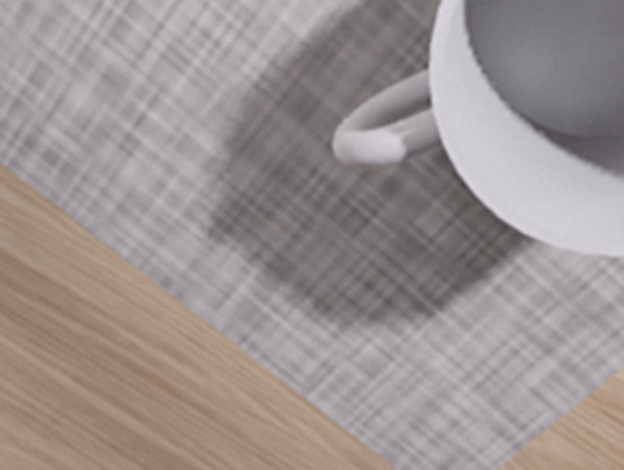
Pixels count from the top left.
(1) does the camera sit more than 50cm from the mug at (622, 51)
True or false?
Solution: false
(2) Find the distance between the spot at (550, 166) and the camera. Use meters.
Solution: roughly 0.262m
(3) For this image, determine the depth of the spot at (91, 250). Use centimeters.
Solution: roughly 35.7cm
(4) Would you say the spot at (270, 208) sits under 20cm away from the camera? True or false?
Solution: false
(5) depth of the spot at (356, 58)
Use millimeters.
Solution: roughly 305mm
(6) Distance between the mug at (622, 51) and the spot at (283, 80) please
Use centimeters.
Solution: roughly 10.9cm
